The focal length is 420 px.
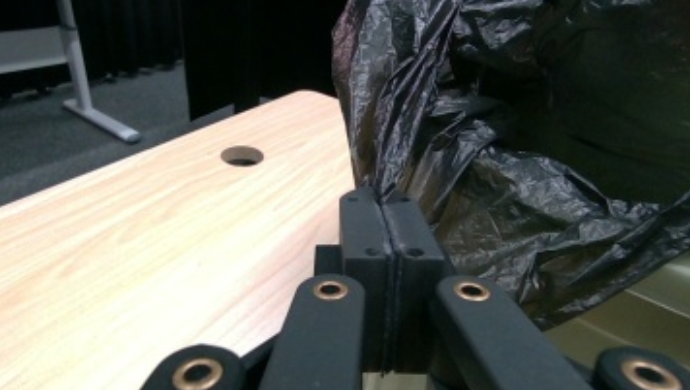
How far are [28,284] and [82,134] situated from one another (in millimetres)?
1749

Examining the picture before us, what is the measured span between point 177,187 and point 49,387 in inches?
8.54

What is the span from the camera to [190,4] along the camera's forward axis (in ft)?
4.614

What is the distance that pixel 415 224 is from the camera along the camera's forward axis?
0.094m

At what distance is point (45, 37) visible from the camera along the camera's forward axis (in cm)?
174.0

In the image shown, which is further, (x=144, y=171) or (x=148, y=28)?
(x=148, y=28)

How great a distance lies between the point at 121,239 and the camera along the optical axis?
1.134 feet

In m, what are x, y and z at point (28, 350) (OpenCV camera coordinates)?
(-0.196, 0.096, 0.253)

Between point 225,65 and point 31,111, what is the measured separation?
1.012 m

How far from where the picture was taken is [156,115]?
6.409 ft

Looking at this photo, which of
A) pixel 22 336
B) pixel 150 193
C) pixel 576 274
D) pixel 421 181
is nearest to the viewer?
pixel 576 274

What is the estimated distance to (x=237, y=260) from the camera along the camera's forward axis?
346 millimetres

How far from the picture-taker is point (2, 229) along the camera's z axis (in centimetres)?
33.3

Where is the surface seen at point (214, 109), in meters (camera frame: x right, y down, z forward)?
(-0.532, -0.347, 1.689)

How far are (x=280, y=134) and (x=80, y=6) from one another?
6.581ft

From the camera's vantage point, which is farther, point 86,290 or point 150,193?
point 150,193

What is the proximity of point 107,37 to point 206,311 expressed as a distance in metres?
2.327

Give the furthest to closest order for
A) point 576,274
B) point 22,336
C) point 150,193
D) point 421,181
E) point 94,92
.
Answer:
1. point 94,92
2. point 150,193
3. point 22,336
4. point 421,181
5. point 576,274

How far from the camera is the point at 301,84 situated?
1.709 meters

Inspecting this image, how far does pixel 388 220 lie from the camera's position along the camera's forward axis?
0.319 ft

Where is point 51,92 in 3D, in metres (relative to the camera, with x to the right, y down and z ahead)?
(-1.481, -0.518, 2.061)

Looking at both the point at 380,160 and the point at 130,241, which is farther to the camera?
the point at 130,241

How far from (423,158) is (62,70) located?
246.5 cm
